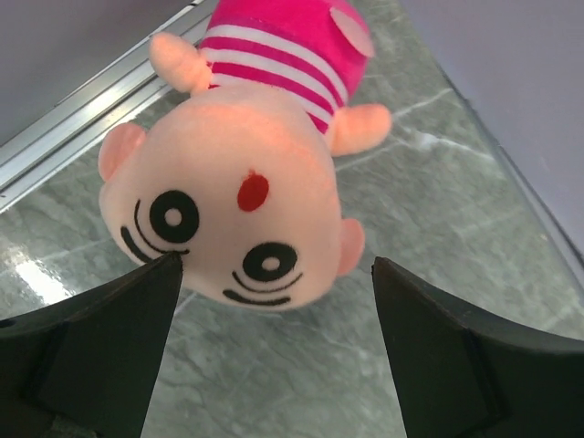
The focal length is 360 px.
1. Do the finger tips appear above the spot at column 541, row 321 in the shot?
Yes.
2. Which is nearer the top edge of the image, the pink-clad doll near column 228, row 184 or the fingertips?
The pink-clad doll near column 228, row 184 is nearer the top of the image than the fingertips.
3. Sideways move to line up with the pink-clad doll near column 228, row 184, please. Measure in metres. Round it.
Looks like 0.02 metres left.
